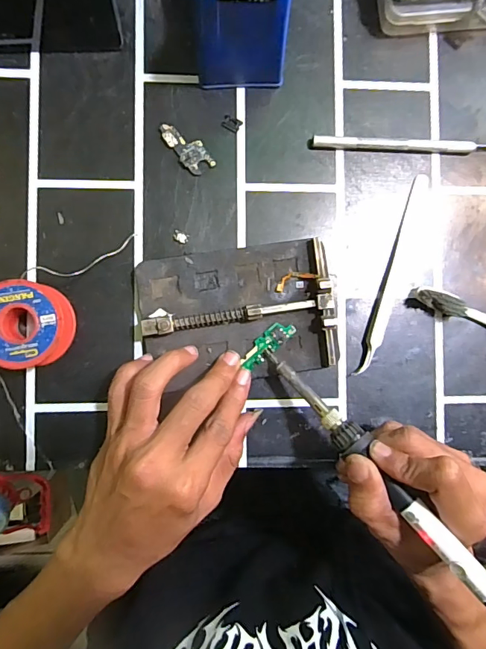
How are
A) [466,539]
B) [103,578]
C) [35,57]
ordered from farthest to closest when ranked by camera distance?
1. [35,57]
2. [103,578]
3. [466,539]

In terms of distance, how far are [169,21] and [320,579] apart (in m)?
0.418

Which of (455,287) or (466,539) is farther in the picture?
(455,287)

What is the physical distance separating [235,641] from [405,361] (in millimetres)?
212

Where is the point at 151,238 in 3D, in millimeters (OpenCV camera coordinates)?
(-63, -59, 307)

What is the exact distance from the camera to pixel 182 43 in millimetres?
313

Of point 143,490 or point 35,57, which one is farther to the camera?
point 35,57

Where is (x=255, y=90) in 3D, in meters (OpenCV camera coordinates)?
(0.009, -0.165, 0.316)

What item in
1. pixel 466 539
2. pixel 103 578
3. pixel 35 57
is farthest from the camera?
pixel 35 57

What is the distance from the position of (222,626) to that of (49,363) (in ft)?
0.669

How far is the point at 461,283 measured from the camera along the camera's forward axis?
32.2cm

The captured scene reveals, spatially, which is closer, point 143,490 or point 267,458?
point 143,490

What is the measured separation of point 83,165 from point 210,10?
0.126 meters

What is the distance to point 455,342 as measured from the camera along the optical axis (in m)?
0.321

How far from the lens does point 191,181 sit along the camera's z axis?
1.018 ft

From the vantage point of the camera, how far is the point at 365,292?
0.315m

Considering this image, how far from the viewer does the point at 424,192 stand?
0.320 m

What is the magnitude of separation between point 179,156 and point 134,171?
1.28 inches

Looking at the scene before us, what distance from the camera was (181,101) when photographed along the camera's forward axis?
1.025 feet

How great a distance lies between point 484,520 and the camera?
242 mm

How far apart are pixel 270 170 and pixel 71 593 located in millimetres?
305

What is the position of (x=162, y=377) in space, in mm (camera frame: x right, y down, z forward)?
(-47, 31, 260)

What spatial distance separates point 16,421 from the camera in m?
0.294
